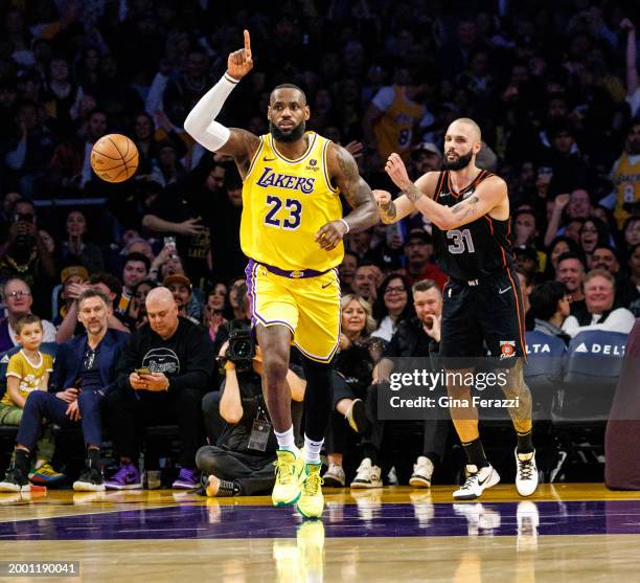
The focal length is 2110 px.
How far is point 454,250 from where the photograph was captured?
1298 cm

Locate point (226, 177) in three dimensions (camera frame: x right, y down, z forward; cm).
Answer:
(-92, -112, 2075)

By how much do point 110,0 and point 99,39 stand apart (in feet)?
2.06

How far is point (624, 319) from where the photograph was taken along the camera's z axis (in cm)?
1564

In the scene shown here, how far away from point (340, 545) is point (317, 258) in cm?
299

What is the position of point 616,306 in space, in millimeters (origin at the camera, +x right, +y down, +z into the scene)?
(2304, 114, 16404)

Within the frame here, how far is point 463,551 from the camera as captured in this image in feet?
25.9

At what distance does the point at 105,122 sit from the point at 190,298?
15.9 ft

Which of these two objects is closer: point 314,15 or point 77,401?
point 77,401

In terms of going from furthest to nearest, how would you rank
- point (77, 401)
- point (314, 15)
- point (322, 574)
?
point (314, 15) → point (77, 401) → point (322, 574)

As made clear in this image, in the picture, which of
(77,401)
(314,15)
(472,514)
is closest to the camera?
(472,514)

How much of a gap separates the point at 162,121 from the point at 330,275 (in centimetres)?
1299

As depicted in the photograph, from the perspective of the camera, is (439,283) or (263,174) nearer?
(263,174)

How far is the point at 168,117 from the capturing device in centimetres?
2405

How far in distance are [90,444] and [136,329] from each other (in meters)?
1.56

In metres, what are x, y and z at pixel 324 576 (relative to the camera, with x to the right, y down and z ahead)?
(0.02, 0.93, 6.90)

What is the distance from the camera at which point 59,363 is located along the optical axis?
17319 millimetres

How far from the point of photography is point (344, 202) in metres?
22.1

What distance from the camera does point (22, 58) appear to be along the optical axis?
82.1 ft

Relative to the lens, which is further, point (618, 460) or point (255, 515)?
point (618, 460)

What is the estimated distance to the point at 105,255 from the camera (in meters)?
21.1

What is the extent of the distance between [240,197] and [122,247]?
1.56m

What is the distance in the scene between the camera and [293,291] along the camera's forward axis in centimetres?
1116
